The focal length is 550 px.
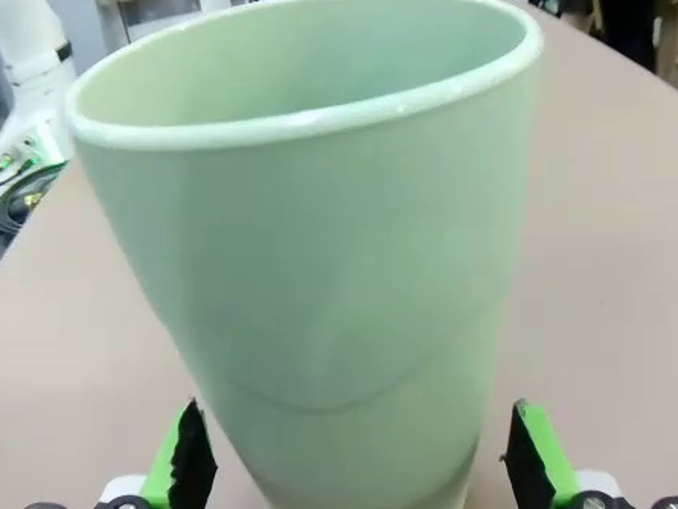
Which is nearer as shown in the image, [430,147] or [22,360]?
[430,147]

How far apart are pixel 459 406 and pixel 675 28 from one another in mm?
2238

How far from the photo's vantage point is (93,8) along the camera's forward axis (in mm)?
3212

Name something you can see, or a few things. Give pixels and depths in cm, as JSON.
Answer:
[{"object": "cup", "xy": [317, 261], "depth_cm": 7.1}]

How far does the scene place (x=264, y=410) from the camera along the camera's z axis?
96 millimetres

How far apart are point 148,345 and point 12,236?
0.515m

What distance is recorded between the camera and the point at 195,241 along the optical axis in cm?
7.0

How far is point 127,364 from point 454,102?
241 mm

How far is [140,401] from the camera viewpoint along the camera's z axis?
0.239m

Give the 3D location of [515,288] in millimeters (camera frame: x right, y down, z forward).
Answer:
(89, 17, 267)

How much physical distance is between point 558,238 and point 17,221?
2.241 feet

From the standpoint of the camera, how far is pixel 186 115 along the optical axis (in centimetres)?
12.1

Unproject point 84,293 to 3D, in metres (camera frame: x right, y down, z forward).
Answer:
(-0.155, 0.024, 0.311)

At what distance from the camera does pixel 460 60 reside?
0.377 feet

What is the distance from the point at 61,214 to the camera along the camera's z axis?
399 millimetres

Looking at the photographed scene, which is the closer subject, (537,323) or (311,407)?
(311,407)

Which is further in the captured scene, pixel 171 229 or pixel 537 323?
pixel 537 323

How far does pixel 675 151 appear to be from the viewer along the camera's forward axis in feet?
1.173
